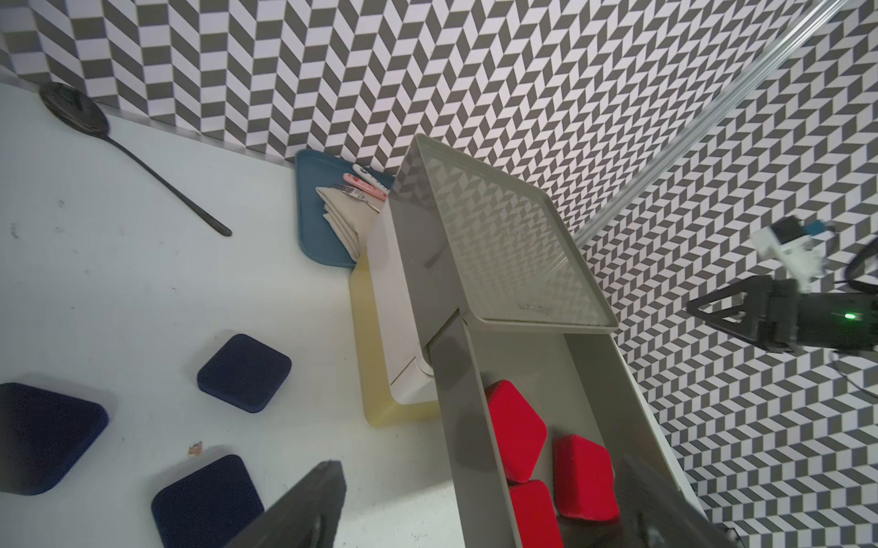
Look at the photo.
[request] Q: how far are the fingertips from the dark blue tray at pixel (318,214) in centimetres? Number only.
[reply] 43.1
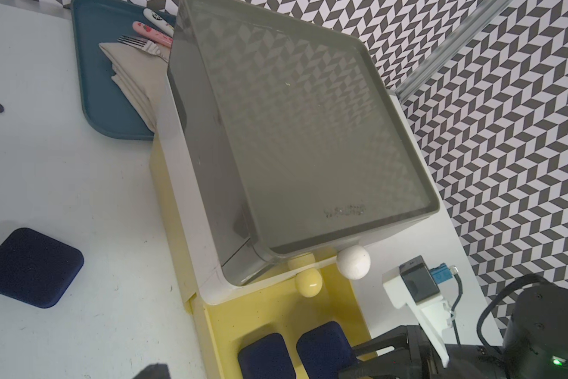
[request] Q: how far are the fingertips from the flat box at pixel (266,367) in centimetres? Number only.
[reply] 27.2
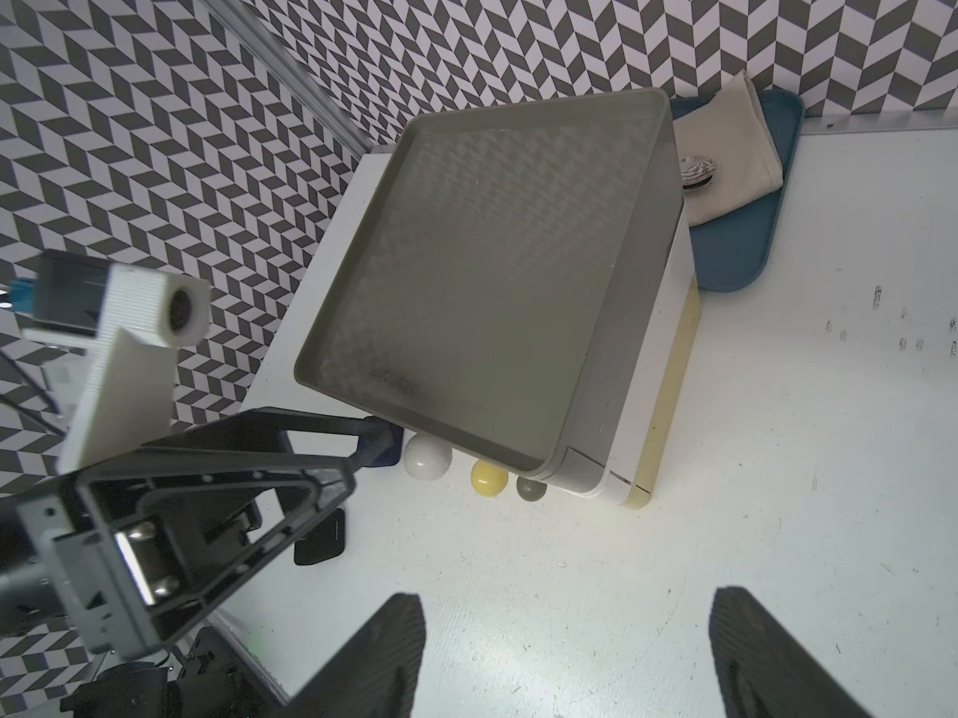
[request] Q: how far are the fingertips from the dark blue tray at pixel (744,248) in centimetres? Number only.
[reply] 38.9
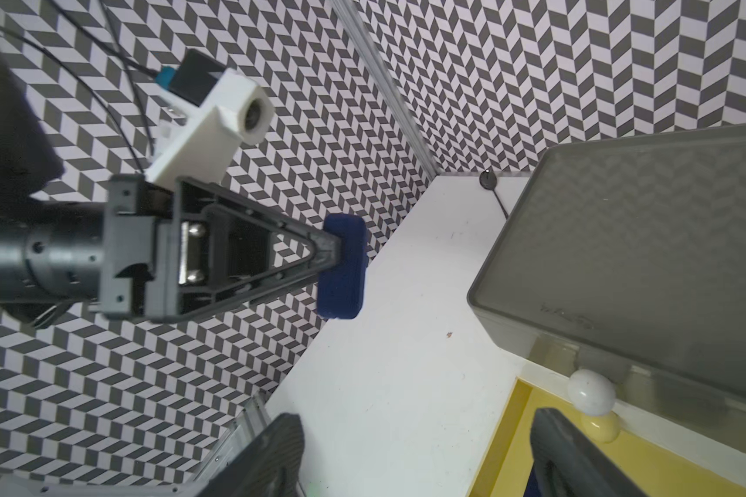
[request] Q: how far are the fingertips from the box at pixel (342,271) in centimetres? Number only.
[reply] 9.8
